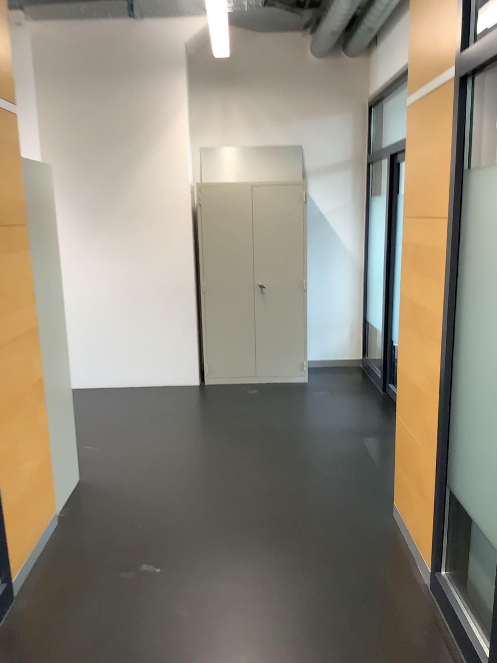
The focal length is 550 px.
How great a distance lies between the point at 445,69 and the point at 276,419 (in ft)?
9.41

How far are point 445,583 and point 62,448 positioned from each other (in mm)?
2057

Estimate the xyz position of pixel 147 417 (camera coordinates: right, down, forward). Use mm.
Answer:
(-811, 752, 4480)

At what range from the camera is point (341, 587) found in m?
2.39

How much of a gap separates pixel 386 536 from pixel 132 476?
1.57 m

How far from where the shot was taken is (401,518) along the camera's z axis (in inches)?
106

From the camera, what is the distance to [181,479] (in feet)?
11.2

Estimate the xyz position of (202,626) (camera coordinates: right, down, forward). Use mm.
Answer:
(-181, 1201, 2193)

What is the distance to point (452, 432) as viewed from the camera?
219 centimetres

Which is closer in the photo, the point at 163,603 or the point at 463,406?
the point at 463,406

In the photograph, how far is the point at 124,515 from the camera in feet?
9.82

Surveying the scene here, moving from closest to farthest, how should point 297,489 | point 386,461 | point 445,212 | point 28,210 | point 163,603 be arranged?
point 445,212
point 163,603
point 28,210
point 297,489
point 386,461

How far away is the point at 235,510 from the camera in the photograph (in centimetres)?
303

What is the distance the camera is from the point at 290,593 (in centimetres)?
237

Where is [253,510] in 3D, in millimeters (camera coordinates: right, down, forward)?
(34, 1019, 3027)

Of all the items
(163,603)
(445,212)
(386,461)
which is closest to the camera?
(445,212)

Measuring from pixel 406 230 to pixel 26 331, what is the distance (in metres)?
1.82

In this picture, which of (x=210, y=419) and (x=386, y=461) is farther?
(x=210, y=419)

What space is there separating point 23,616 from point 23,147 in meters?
2.04

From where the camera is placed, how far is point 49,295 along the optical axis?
2957 millimetres

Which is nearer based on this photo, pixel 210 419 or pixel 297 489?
pixel 297 489

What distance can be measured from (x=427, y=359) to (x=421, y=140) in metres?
0.95

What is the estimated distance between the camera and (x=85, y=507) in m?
3.07
